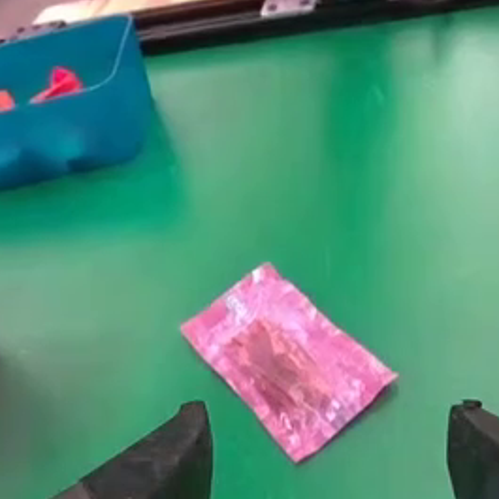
How about the pale pink packet, does it exceed 0.1 m across?

no

What's the depth to the pale pink packet?

0.313 m

